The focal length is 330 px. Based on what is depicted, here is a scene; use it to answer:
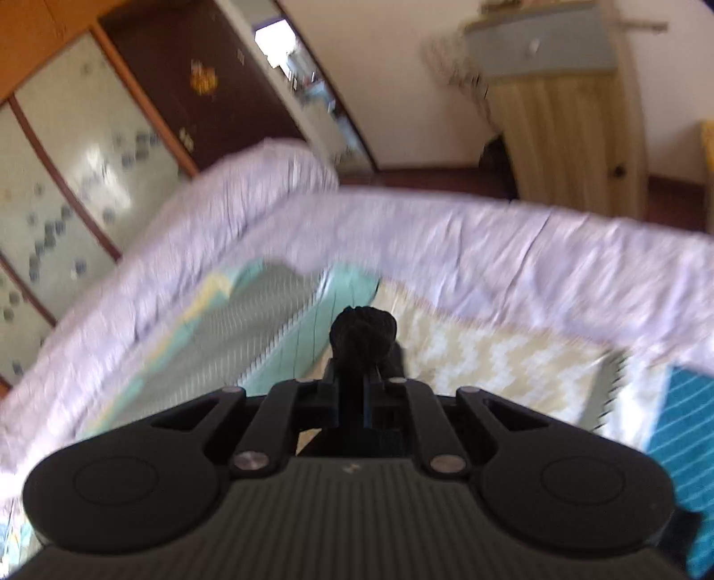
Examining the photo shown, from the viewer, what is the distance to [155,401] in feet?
1.453

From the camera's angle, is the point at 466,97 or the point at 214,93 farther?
the point at 214,93

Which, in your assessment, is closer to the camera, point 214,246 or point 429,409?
point 429,409

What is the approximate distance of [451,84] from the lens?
1.238m

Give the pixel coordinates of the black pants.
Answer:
(364, 335)

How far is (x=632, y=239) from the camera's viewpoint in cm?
21.8

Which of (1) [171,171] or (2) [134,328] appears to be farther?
(1) [171,171]

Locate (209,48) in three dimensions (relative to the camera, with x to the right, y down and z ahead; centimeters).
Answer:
(-105.3, -180.9, 189.2)

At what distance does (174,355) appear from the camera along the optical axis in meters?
0.522

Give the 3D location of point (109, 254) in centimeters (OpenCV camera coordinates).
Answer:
(-148.9, -20.1, 167.7)

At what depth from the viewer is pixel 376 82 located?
1.565m

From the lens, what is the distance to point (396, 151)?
1906mm

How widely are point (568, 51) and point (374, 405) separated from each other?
2.831 ft

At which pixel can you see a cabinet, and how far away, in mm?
[567, 112], 623 mm

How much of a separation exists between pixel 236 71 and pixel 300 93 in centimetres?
62.8

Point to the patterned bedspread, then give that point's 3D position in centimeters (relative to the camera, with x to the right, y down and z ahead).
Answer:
(482, 357), at (10.2, 5.4, 23.5)

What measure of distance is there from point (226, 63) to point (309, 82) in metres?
0.818

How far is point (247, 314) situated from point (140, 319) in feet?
1.622

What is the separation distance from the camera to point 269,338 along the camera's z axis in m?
0.415

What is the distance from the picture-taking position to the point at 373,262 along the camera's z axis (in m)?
0.409
